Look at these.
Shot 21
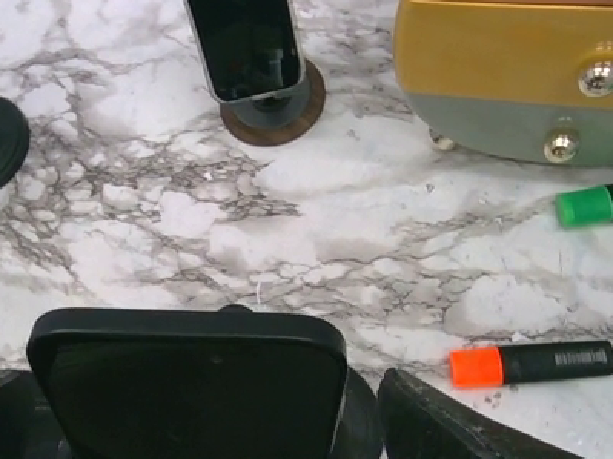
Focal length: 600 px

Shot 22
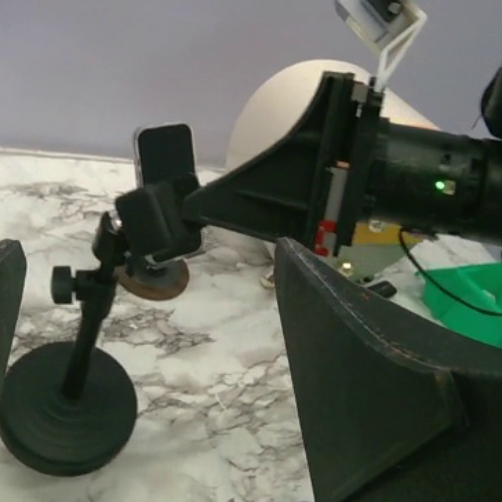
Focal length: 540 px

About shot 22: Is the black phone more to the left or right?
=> left
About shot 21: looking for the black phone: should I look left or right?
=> left
